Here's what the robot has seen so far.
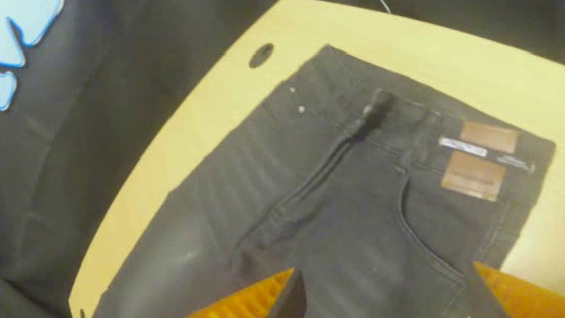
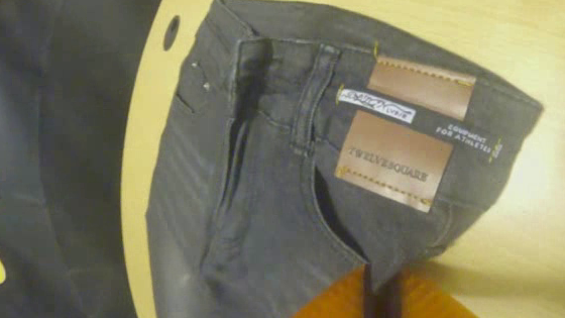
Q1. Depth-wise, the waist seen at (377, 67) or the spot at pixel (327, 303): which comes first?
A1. Going with the spot at pixel (327, 303).

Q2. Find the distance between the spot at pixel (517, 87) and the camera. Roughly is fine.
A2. Somewhere near 11 cm.

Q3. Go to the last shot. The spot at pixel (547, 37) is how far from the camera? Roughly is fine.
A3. Looks like 9 cm.

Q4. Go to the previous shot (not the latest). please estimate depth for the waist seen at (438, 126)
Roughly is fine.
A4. 23 cm from the camera.

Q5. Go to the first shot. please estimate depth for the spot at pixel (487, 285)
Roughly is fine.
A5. 10 cm.

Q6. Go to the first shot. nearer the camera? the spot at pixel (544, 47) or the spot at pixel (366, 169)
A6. Going with the spot at pixel (366, 169).

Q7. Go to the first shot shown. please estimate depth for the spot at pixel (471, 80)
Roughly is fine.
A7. That's 24 cm.

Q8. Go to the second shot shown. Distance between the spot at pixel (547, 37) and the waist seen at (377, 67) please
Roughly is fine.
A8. About 8 cm, straight-line.

